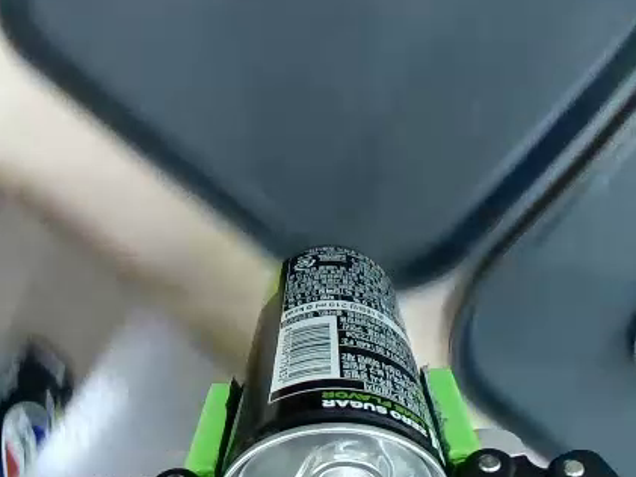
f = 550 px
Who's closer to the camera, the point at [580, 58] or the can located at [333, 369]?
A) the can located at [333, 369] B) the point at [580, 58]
A) the can located at [333, 369]
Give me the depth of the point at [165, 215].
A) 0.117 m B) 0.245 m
B) 0.245 m
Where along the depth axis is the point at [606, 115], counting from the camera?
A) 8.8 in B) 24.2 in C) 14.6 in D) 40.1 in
A) 8.8 in
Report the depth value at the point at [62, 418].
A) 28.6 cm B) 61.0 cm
A) 28.6 cm
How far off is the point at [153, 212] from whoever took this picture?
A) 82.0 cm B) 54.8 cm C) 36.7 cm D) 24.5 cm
D) 24.5 cm
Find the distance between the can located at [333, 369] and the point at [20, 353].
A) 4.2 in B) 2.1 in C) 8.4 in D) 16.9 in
C) 8.4 in
